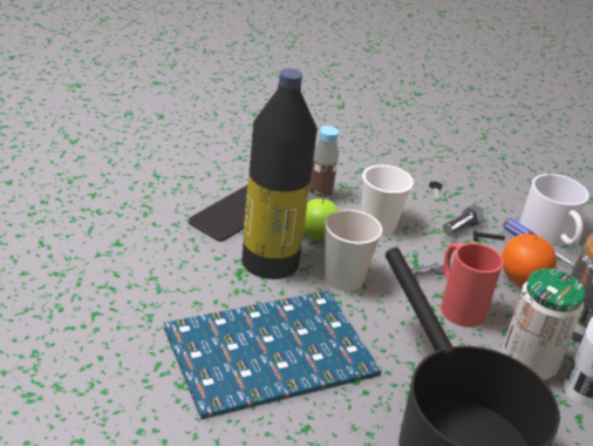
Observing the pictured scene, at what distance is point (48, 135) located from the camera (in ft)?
4.890

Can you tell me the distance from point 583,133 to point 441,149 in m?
0.341

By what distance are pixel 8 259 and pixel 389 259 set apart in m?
0.547

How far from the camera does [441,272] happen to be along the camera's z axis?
49.99 inches

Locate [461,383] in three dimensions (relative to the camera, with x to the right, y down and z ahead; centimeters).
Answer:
(20.7, 20.1, 104.3)

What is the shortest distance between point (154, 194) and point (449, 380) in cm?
59.6

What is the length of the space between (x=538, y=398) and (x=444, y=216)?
48.1 cm

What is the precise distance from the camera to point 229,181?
4.693 ft

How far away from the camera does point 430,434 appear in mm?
903

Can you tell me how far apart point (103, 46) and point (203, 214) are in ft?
2.204

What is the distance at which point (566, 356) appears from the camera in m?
1.157

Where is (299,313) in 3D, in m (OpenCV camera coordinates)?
(0.004, 0.126, 1.155)

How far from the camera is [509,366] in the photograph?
1.008m

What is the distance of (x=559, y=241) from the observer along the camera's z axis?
1368 millimetres

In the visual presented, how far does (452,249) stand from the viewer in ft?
3.966

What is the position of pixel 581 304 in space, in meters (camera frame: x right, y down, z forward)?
(0.365, 0.104, 1.061)

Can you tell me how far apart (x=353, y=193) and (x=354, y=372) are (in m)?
0.443

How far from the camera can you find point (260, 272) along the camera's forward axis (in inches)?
48.08
